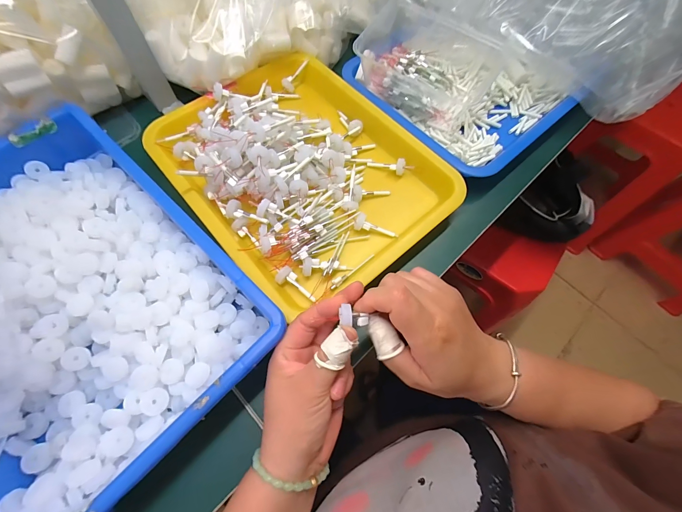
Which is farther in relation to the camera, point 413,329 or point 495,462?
point 495,462

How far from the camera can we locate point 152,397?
0.857 feet

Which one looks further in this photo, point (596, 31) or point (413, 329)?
point (596, 31)

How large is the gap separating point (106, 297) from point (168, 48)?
0.301 metres

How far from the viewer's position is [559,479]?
21.7cm

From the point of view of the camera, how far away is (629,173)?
1.095 m

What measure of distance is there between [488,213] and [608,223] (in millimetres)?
980

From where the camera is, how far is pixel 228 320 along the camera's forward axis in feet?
0.962

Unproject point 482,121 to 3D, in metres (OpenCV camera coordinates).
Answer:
(0.197, -0.188, 0.429)

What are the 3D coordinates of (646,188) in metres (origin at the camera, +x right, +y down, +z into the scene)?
(0.898, -0.197, 0.902)

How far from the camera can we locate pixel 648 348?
104.3 centimetres

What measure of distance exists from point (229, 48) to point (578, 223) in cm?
63.7

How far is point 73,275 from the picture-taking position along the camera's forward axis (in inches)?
11.52

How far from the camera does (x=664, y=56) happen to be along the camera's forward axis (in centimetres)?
40.9

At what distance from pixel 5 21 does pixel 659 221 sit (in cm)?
145.5

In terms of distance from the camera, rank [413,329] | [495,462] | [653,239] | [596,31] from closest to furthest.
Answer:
[413,329] < [495,462] < [596,31] < [653,239]

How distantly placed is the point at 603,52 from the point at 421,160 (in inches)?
10.16

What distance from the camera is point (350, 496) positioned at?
274mm

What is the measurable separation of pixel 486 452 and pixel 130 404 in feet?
0.981

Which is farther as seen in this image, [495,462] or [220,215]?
[220,215]

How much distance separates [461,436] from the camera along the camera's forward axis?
0.277m

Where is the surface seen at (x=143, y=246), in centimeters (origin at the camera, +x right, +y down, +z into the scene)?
(-19.8, -1.0, 30.7)

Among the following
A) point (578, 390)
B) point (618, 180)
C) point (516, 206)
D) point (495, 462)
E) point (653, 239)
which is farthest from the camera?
point (618, 180)
